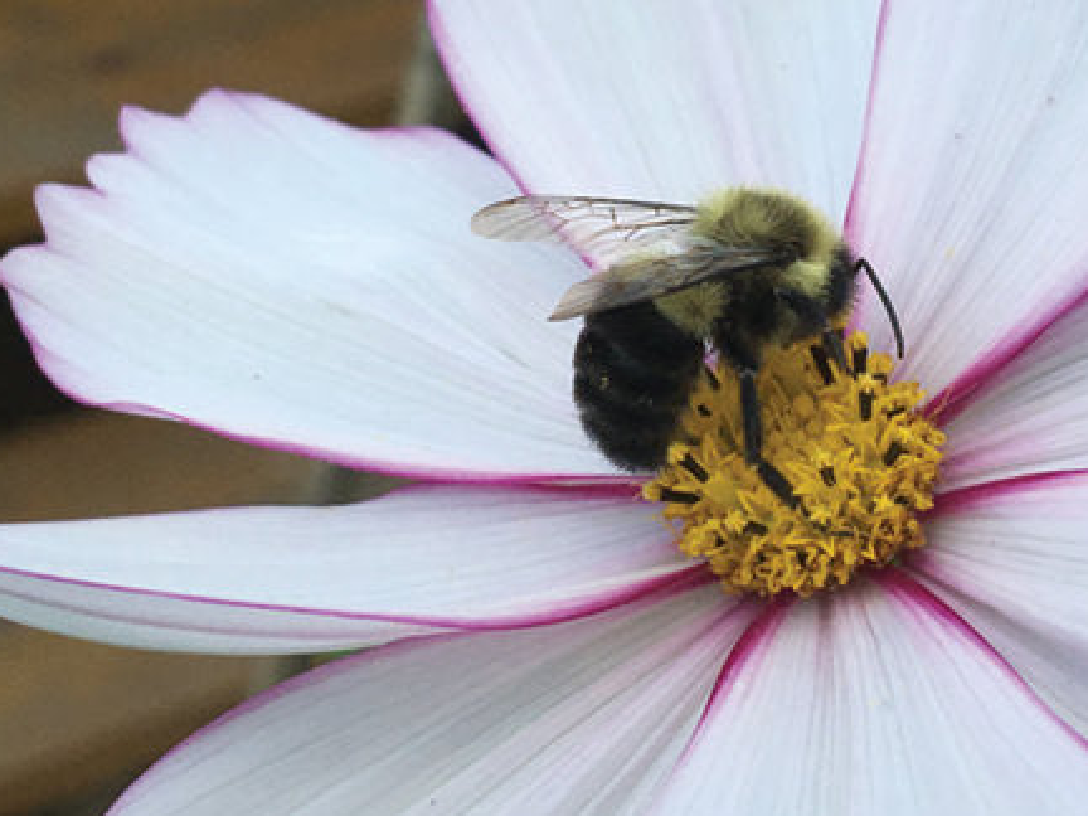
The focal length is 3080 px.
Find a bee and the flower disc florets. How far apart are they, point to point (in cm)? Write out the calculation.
Bee: at (686, 303), depth ≈ 13.3 cm
Flower disc florets: at (822, 464), depth ≈ 13.2 cm
Gap across the image ≈ 0.9 cm
Depth gap = 13.3 - 13.2 = 0.1 cm
Straight-line distance = √(gap across the image² + depth gap²) = √(0.9² + 0.1²) = 0.9 cm
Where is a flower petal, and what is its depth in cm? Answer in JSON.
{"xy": [293, 567], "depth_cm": 12.8}
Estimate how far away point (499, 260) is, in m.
0.141
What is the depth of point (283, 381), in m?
0.136
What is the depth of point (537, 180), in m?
0.138
